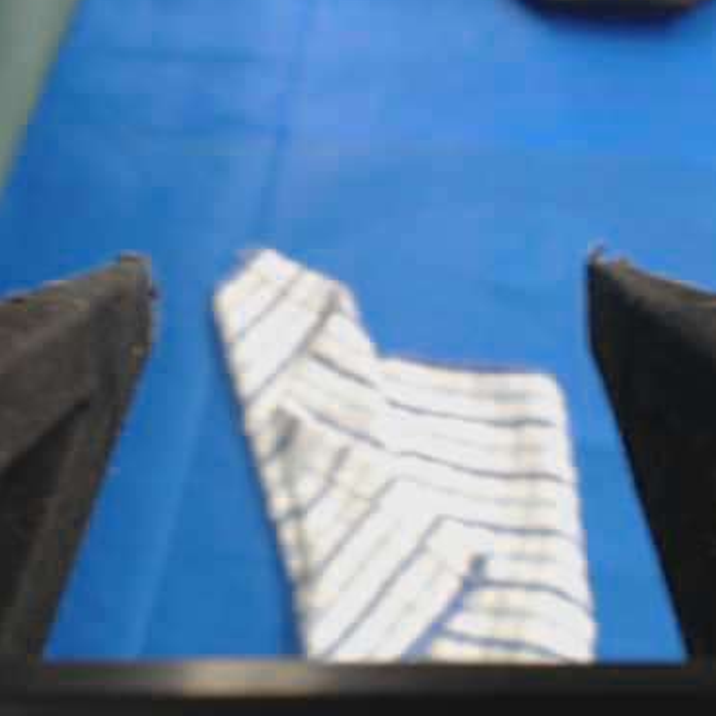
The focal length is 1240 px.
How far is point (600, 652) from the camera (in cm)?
52.5
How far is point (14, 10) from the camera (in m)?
0.735
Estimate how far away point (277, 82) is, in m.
0.768
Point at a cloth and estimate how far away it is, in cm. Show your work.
Position in the image: (419, 481)
Endpoints: (262, 480), (566, 434)
Span in the image = √((566 - 262)² + (480 - 434)²) = 307 px
Actual span ≈ 14.6 cm
Depth = focal length · actual span / span in the image = 1240 · 14.6 / 307 = 59.0 cm
